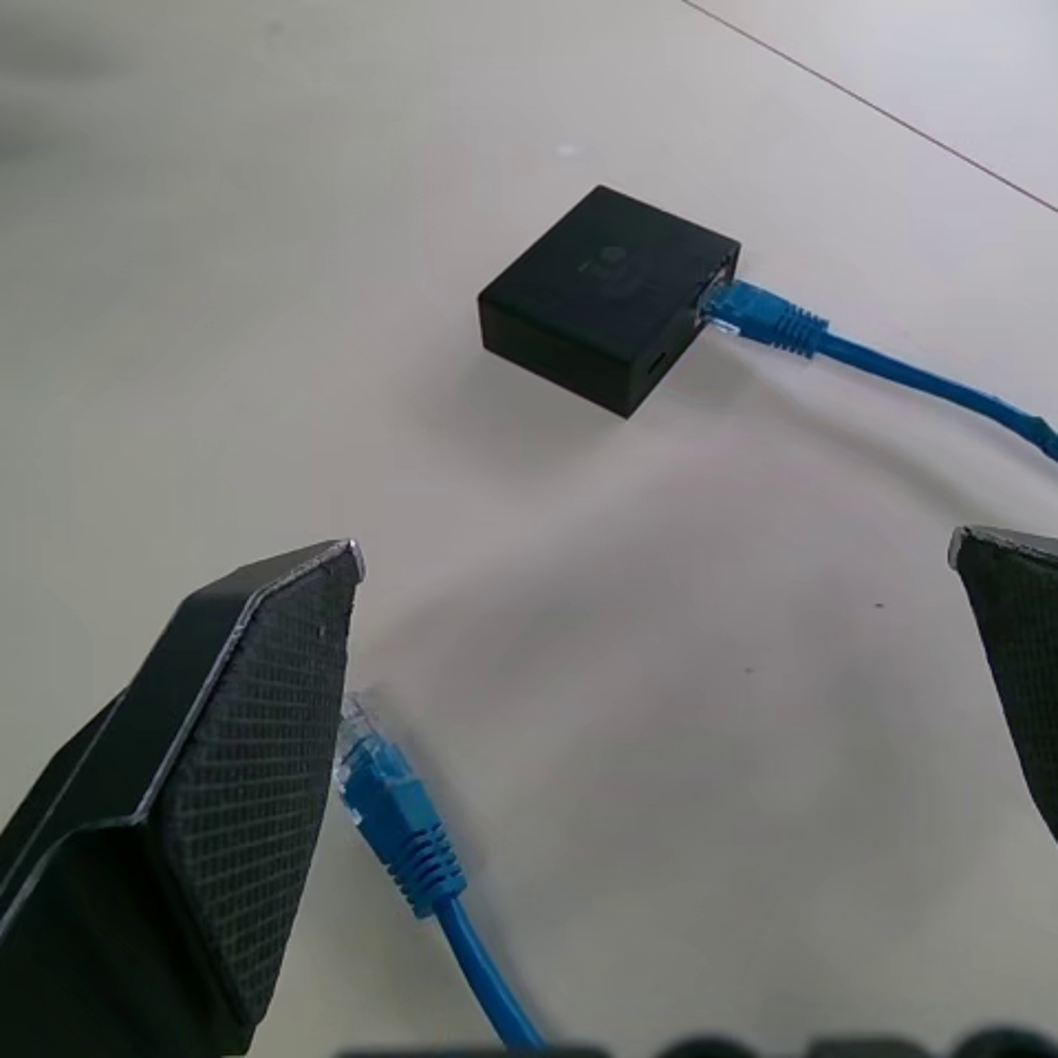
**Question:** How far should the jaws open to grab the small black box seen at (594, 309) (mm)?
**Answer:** 47 mm

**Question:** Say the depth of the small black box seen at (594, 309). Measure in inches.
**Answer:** 8.1 in

